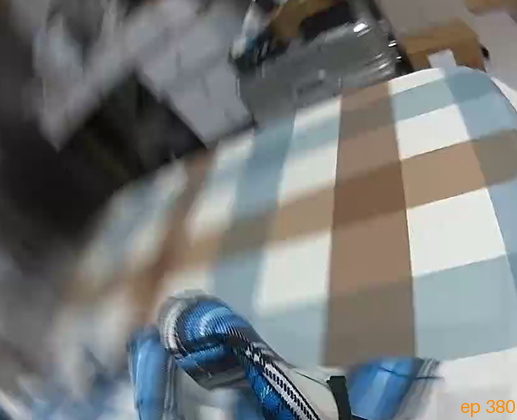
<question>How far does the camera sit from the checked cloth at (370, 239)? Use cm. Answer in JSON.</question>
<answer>{"answer_cm": 28.7}</answer>
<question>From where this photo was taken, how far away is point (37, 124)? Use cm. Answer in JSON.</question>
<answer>{"answer_cm": 165.5}</answer>
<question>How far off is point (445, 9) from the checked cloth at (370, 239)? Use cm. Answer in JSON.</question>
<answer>{"answer_cm": 114.7}</answer>
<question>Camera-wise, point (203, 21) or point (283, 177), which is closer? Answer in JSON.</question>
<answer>{"answer": "point (283, 177)"}</answer>
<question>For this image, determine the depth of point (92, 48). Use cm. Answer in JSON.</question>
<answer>{"answer_cm": 142.6}</answer>
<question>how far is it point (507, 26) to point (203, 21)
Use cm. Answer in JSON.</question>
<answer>{"answer_cm": 114.7}</answer>
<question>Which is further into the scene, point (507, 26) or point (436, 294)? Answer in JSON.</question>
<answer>{"answer": "point (507, 26)"}</answer>
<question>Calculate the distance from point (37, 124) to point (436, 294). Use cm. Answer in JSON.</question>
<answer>{"answer_cm": 192.0}</answer>
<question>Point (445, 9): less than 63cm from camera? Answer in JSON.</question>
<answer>{"answer": false}</answer>
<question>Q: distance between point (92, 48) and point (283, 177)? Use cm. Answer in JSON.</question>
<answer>{"answer_cm": 139.8}</answer>
